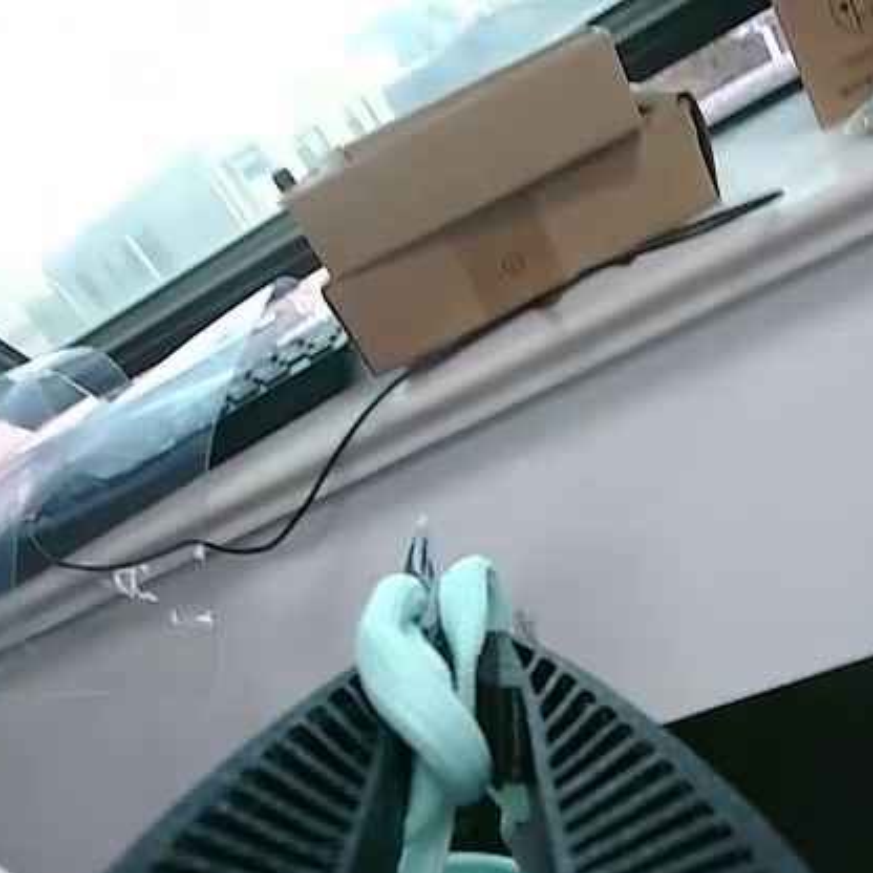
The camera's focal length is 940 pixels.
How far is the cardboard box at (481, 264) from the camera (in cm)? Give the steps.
Physical size ≈ 19.5 cm
Edges: (354, 339), (706, 135)
Apparent size = sqrt((706 - 354)^2 + (339 - 135)^2) = 407 px
Depth = focal length * physical size / apparent size = 940 * 19.5 / 407 = 45.0 cm
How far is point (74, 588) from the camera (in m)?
0.533
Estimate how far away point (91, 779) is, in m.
0.684
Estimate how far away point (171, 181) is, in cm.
87.3
